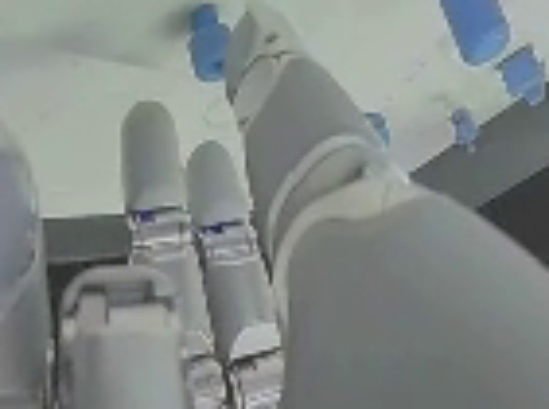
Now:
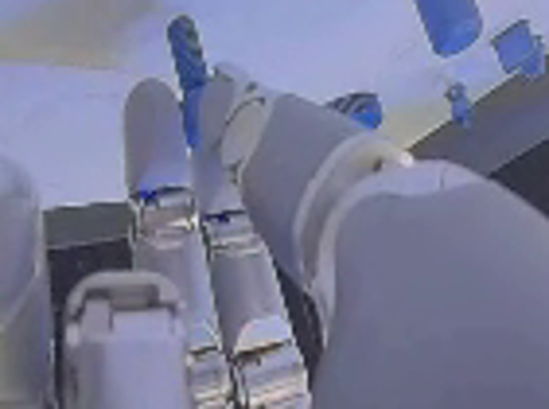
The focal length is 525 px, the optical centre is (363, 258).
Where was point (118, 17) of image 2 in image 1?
[147, 9]
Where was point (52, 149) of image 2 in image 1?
[60, 155]
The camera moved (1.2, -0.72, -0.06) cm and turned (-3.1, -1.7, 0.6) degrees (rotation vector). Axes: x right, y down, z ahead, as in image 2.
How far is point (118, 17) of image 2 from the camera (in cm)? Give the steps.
In image 1: (147, 9)
Lens distortion: too large to triangulate
Depth ≈ 13.7 cm
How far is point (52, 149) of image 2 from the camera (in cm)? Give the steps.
In image 1: (60, 155)
Lens distortion: too large to triangulate
Depth ≈ 18.2 cm
